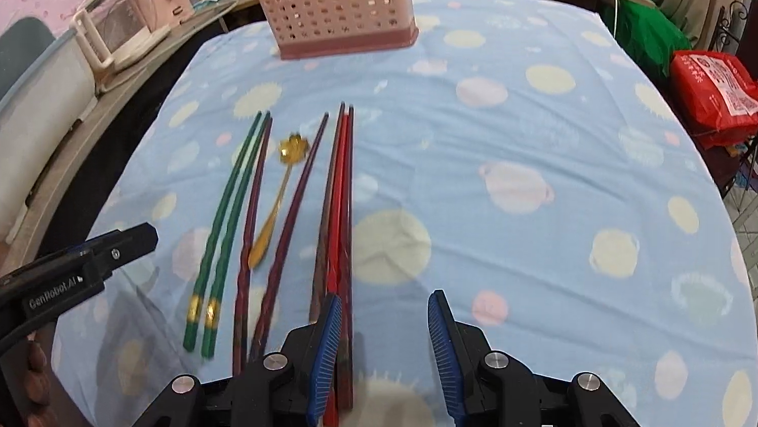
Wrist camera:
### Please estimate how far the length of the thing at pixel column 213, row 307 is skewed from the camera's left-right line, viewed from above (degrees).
75 degrees

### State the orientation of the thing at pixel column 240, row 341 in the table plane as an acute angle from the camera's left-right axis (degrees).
82 degrees

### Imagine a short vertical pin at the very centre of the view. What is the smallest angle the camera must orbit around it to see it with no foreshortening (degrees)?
54 degrees

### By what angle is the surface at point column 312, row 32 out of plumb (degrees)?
0 degrees

